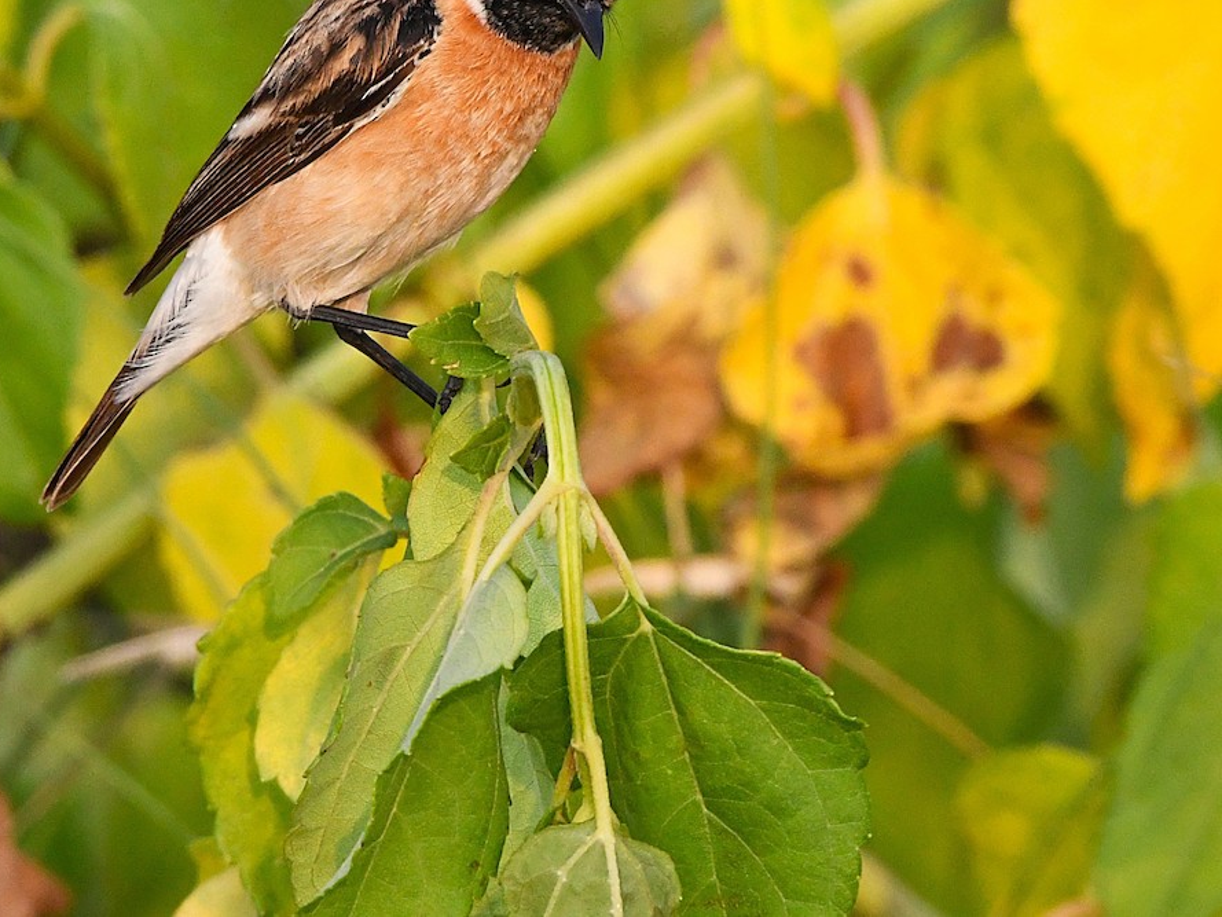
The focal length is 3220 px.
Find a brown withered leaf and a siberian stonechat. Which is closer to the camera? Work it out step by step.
Brown withered leaf: pixel (670, 330), depth ≈ 55.1 cm
Siberian stonechat: pixel (384, 118), depth ≈ 40.9 cm
Comparison: 40.9 < 55.1
Closer to the camera: siberian stonechat
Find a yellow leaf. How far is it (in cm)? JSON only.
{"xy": [890, 330], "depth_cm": 51.7}
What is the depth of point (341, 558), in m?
0.358
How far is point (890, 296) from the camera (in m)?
0.517
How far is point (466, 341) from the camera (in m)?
0.336
